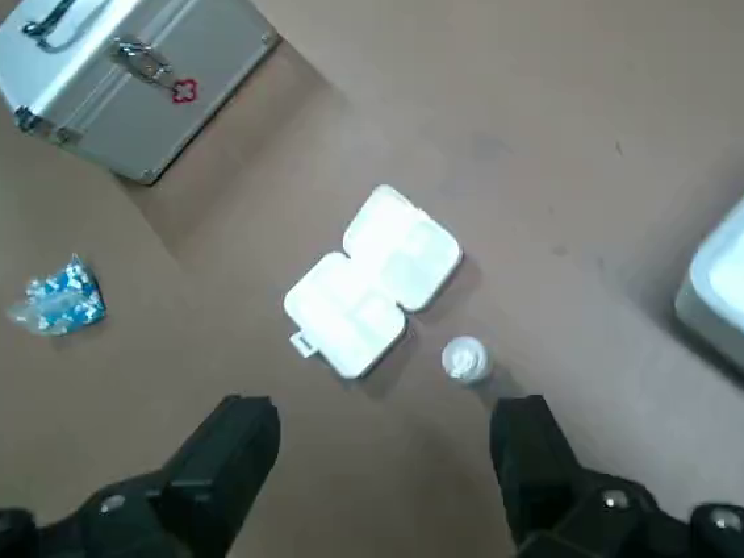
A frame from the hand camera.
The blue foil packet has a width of 0.07m.
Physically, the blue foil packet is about 0.10m in length.
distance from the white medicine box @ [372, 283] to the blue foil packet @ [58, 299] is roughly 0.39m
